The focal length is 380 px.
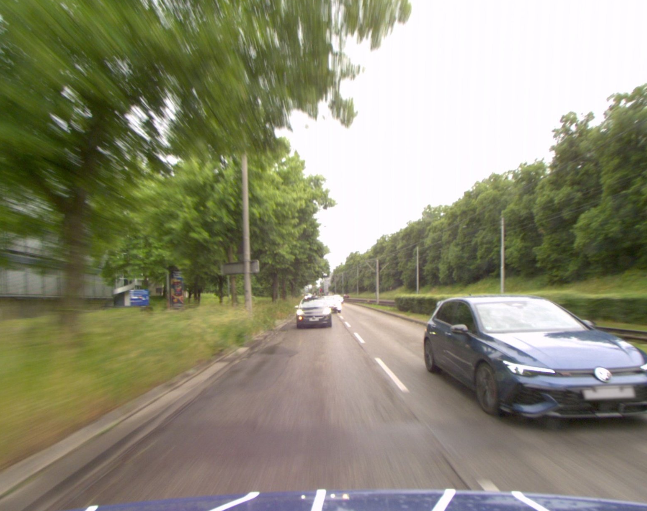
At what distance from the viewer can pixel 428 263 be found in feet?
250

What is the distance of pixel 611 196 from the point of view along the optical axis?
35489 millimetres

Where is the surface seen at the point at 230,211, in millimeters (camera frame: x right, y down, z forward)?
(-3947, -1785, 16561)

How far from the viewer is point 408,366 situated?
7.73 m

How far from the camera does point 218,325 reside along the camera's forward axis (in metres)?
9.90

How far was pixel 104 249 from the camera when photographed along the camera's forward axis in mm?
7146

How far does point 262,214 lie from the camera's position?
52.2ft

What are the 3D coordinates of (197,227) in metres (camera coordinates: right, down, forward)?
(-4.93, -1.04, 15.04)

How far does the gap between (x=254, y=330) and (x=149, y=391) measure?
793cm

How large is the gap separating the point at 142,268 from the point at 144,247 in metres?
3.64

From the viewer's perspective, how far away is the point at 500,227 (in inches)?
2168

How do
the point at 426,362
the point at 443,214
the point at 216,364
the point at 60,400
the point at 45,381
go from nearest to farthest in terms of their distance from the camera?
the point at 60,400, the point at 45,381, the point at 426,362, the point at 216,364, the point at 443,214

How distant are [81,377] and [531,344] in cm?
584

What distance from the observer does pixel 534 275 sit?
47494 millimetres

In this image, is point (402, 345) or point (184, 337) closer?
point (184, 337)

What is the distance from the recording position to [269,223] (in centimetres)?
1730

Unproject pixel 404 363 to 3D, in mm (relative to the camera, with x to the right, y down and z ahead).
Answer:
(1802, 2408, 8266)

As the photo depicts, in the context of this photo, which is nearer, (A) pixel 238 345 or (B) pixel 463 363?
(B) pixel 463 363

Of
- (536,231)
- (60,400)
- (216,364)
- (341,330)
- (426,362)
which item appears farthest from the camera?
(536,231)

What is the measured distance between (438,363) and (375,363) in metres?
2.23

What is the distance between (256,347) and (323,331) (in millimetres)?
4473

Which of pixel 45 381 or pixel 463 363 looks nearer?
pixel 45 381

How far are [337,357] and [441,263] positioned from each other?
61.9 meters
